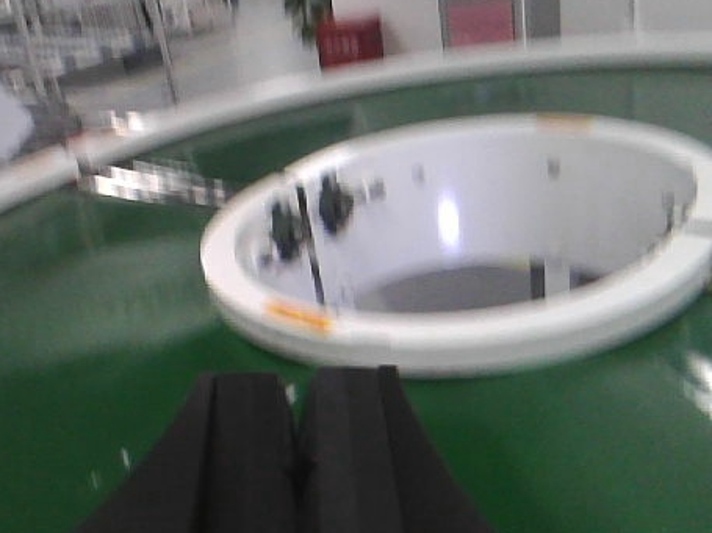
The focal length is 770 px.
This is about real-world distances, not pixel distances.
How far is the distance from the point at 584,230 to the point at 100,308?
0.680 meters

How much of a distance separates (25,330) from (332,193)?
460mm

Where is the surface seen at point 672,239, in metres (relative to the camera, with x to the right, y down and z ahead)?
(0.299, -0.026, 0.765)

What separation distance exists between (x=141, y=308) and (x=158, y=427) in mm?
231

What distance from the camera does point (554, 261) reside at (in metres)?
1.210

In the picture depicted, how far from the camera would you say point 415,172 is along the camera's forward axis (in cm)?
118.5

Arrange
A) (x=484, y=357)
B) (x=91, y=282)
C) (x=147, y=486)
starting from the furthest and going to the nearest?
(x=91, y=282), (x=484, y=357), (x=147, y=486)

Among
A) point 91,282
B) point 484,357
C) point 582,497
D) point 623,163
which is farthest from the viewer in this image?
point 623,163

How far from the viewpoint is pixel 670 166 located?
96.0cm

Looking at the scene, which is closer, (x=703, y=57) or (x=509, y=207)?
(x=509, y=207)

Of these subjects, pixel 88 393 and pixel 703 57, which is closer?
pixel 88 393

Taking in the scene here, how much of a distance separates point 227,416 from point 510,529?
1.496 feet

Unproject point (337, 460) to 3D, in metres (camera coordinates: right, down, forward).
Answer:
(-0.002, 0.025, 0.100)

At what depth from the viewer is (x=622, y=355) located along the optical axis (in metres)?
0.673

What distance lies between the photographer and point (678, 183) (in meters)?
0.938

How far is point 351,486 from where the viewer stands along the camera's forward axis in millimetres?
96

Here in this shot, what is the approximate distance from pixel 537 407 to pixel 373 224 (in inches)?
23.22

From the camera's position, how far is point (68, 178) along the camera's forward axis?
4.380 ft

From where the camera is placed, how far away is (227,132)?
149.2 cm

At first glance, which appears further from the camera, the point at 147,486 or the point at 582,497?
the point at 582,497

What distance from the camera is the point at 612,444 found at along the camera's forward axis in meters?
0.582

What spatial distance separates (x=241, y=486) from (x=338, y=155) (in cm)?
106.9

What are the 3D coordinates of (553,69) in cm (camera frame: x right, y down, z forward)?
(39.4, -39.7, 157.5)
